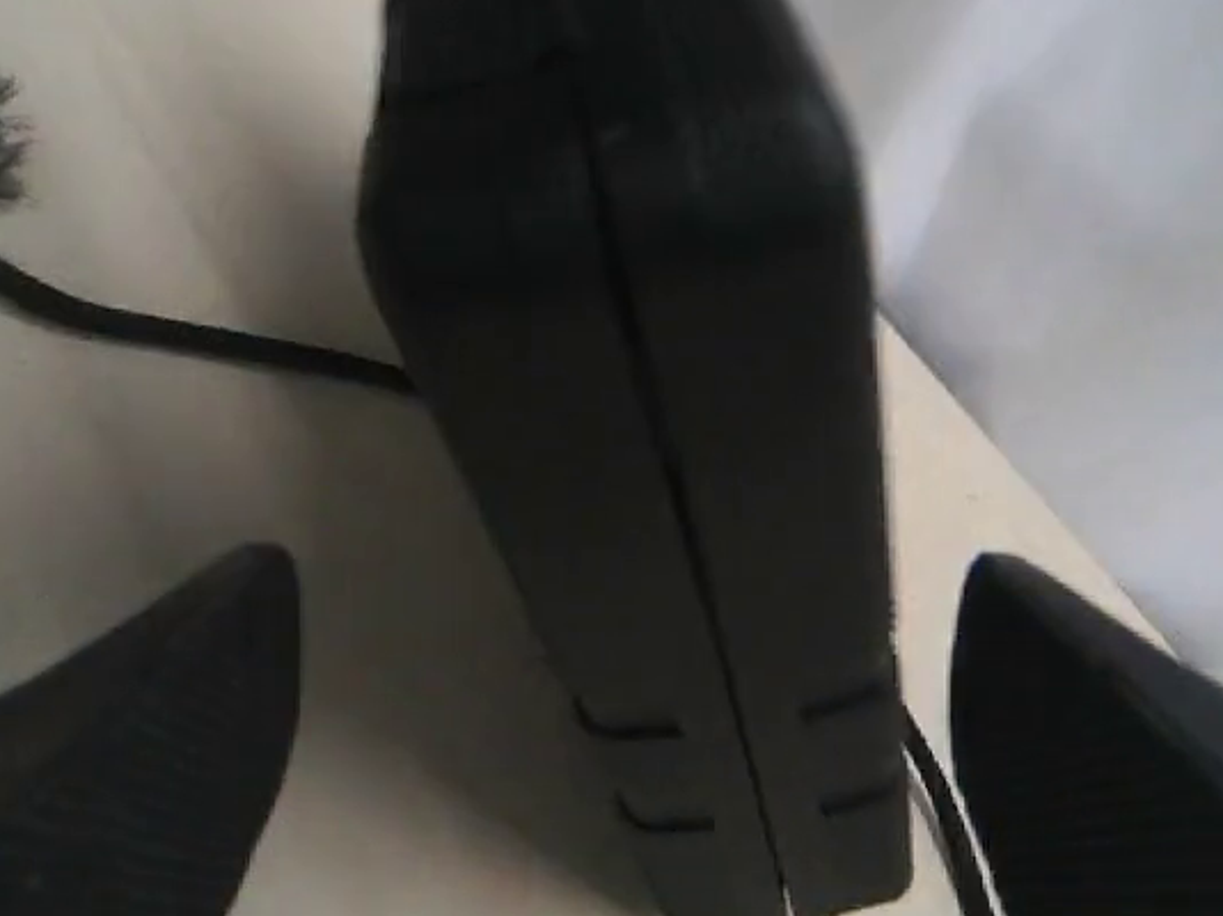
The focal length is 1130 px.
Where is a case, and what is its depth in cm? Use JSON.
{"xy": [628, 388], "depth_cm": 13.3}
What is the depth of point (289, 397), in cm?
31.2
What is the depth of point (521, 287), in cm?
12.2
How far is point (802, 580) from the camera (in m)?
0.163
